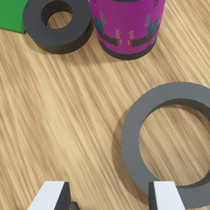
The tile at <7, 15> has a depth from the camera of 11 inches.
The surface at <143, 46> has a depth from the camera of 9 inches.
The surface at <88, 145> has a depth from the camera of 9 inches.
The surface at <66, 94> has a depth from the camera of 10 inches.
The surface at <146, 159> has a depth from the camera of 9 inches.
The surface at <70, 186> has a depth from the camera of 9 inches.
